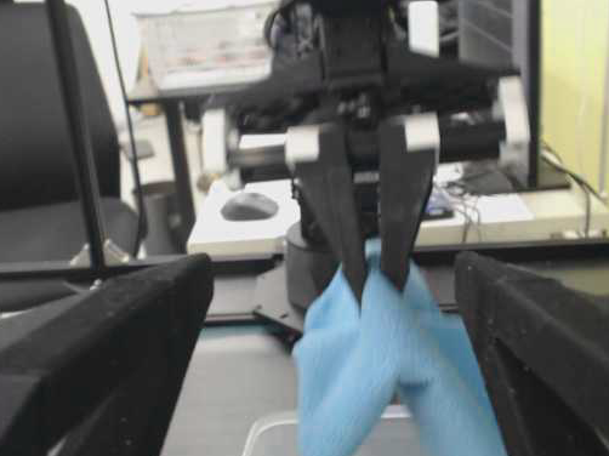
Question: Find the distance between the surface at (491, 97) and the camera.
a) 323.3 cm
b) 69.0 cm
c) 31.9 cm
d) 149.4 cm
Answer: c

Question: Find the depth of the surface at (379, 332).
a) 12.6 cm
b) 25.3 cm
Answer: b

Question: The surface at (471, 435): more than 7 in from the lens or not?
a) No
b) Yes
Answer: b

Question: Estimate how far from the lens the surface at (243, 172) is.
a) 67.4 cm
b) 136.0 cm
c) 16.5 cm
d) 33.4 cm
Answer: d

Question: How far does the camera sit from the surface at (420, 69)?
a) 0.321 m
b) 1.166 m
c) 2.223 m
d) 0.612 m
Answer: a

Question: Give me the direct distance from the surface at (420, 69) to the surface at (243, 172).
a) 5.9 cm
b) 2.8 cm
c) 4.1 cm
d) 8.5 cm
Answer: d

